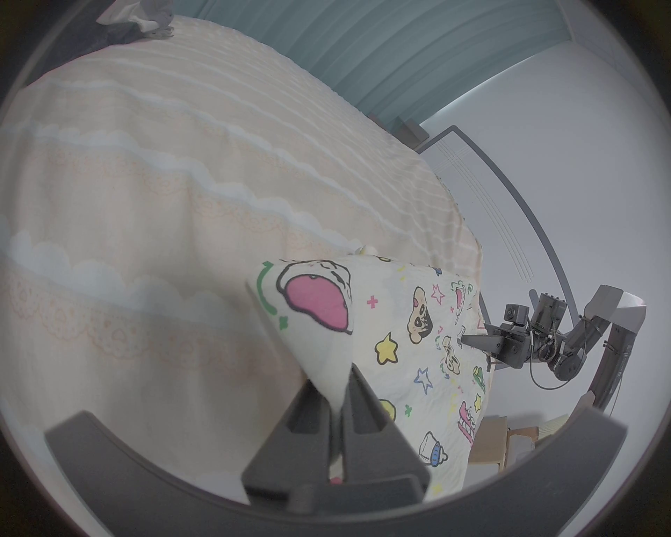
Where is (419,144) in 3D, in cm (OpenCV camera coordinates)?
(65.2, -95.7, 114.2)

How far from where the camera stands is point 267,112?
173 millimetres

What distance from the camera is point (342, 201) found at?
190mm

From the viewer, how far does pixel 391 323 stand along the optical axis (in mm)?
119

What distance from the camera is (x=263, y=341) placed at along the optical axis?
3.08 inches

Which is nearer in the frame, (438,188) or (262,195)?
(262,195)

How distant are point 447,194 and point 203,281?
0.900 m

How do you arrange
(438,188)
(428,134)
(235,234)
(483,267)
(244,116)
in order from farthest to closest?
(428,134) → (483,267) → (438,188) → (244,116) → (235,234)

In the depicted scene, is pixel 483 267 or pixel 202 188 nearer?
pixel 202 188

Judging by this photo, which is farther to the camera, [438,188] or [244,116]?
[438,188]

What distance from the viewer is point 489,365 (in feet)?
0.682

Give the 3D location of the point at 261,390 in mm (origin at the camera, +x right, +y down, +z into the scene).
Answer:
(-32, 53, 67)

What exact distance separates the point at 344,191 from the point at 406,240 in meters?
0.141

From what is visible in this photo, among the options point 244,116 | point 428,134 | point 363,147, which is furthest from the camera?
point 428,134

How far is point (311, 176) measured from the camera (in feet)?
0.556

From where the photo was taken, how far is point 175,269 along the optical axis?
0.209 feet

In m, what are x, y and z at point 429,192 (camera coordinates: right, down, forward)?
(0.358, -0.290, 0.606)

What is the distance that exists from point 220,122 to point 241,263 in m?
0.138

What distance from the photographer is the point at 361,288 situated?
0.108 meters

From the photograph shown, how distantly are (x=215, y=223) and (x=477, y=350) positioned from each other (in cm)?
33.5

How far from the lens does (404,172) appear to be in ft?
1.885

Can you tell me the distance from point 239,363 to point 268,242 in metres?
0.067

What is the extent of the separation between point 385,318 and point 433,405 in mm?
85
